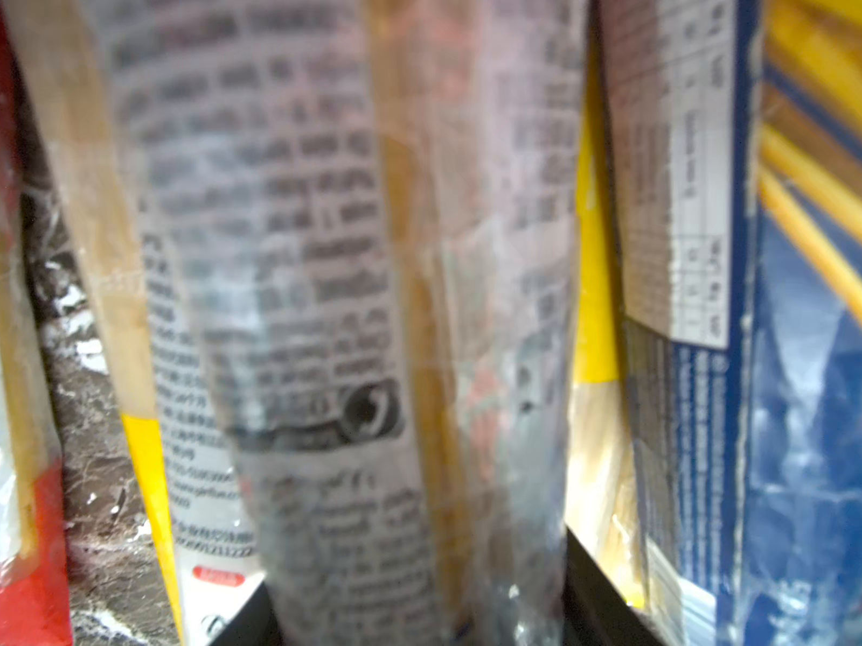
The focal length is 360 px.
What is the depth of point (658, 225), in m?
0.072
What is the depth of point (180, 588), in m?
0.089
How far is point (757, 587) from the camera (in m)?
0.083
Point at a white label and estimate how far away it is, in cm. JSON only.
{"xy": [668, 39], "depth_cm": 5.9}
